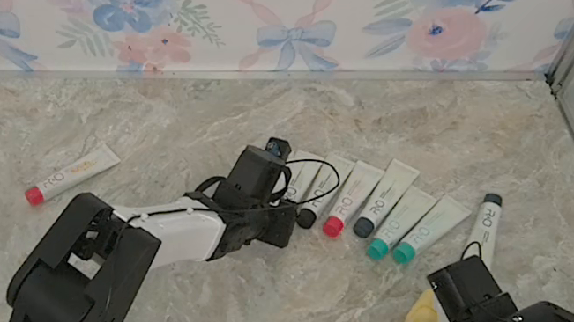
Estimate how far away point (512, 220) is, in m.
1.031
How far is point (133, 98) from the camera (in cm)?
120.3
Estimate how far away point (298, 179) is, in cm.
106.8
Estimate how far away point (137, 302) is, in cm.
55.7
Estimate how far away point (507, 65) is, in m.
1.262
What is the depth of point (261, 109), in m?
1.188
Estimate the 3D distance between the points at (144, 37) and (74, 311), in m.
0.727
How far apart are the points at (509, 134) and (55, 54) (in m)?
0.828
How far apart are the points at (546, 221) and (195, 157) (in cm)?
56.9
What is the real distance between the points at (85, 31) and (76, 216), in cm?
65.5
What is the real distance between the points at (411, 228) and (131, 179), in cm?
45.1
